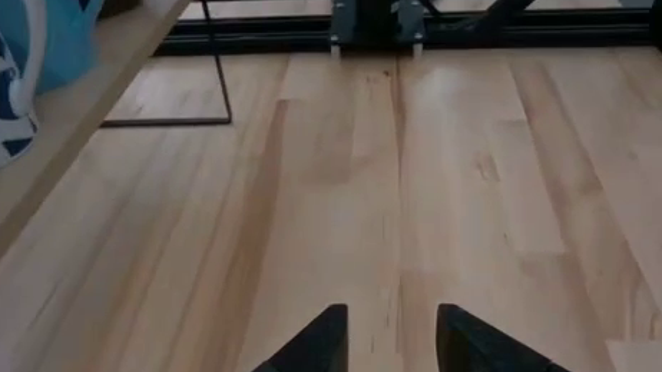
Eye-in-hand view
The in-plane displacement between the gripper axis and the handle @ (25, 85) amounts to 17.7 centimeters to the left and 5.4 centimeters up.
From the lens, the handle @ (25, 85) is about 23.0 centimeters away.
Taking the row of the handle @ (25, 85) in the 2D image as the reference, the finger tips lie below it.
